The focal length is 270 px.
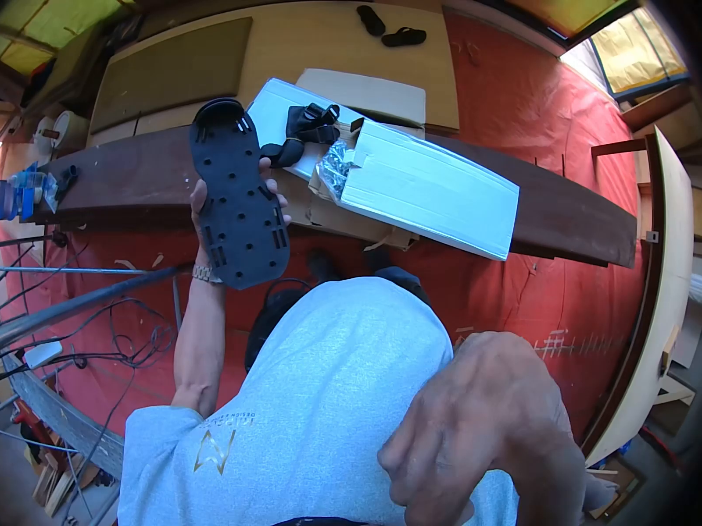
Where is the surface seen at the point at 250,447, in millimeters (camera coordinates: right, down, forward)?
(-83, 161, 181)

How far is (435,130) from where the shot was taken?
1164mm

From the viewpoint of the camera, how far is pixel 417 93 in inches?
18.12

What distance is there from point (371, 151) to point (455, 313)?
4.199 feet

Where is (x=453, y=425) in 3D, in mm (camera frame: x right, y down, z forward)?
(47, 71, 97)

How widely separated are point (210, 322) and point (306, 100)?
42.0cm

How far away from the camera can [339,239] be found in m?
1.263

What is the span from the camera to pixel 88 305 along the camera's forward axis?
1.436 feet

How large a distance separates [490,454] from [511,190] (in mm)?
483

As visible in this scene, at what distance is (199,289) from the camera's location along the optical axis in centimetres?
38.8

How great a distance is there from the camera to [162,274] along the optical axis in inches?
30.66

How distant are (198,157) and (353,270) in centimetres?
104.4

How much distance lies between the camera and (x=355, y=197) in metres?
0.407

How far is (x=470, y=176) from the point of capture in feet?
1.384

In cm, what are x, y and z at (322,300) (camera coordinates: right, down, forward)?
(-4.0, 5.3, 37.8)

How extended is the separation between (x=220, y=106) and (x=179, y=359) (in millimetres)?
415

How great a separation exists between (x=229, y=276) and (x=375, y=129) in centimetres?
32.7

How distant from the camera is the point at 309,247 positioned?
142.0 centimetres
